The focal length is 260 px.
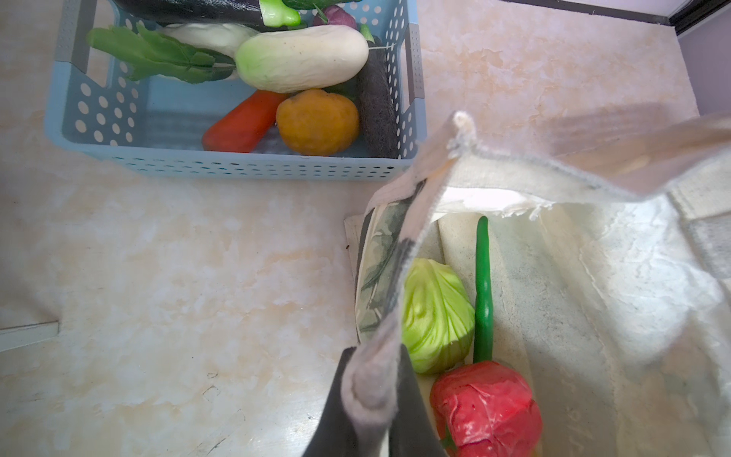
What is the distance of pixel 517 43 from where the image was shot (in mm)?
405

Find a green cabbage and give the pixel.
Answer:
(435, 316)

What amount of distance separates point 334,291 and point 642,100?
60.3 centimetres

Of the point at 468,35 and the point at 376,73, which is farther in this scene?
the point at 468,35

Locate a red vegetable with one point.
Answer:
[486, 408]

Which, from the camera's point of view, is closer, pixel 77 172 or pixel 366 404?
pixel 366 404

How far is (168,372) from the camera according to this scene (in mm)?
243

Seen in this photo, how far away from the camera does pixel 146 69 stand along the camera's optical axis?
8.56 inches

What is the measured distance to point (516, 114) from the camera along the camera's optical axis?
382 mm

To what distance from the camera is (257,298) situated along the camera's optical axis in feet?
0.882

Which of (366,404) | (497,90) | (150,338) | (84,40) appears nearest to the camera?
(366,404)

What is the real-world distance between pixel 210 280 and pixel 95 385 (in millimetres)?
121

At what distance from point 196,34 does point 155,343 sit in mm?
281

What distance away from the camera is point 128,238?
0.830ft

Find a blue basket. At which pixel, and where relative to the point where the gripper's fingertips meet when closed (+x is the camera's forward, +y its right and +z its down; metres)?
[237, 166], offset (0.143, -0.122, -0.096)

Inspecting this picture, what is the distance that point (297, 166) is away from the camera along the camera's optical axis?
9.45 inches

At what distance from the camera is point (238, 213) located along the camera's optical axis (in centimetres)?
27.8

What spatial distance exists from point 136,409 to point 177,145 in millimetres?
240

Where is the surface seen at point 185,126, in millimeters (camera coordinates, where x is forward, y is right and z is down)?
(277, -201, -93)

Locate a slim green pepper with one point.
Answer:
(482,296)

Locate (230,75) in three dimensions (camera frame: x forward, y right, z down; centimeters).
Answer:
(25.2, -13.8, -13.1)
